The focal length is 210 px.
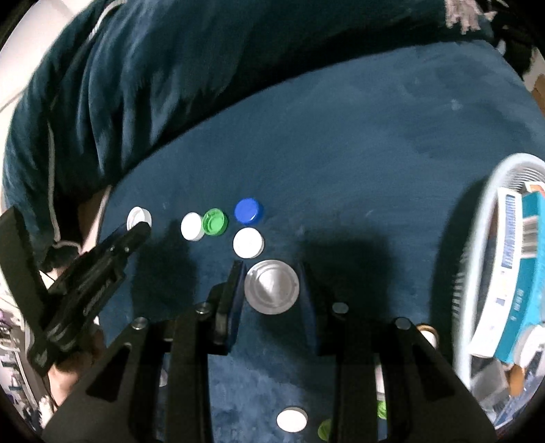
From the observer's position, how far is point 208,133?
269mm

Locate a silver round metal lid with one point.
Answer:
(272, 286)

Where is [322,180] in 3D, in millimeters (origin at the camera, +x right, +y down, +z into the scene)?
(48, -39, 195)

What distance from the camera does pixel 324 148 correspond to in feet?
0.670

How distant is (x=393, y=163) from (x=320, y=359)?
0.192 meters

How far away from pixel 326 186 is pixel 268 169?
66 mm

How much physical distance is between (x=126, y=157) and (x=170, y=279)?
25.7cm

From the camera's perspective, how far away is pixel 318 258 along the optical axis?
0.175m

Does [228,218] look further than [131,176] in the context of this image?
No

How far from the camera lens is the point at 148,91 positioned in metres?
0.242

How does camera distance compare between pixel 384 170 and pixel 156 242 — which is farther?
pixel 156 242

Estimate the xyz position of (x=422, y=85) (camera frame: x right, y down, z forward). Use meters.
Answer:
(0.202, -0.183, 0.185)

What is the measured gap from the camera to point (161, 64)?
214 mm

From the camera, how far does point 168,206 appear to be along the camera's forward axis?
25.5 cm

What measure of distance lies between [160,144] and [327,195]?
0.288 m

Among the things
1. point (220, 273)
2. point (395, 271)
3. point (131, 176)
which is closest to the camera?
point (395, 271)

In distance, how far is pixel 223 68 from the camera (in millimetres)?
241

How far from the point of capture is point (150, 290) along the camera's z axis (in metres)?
0.228
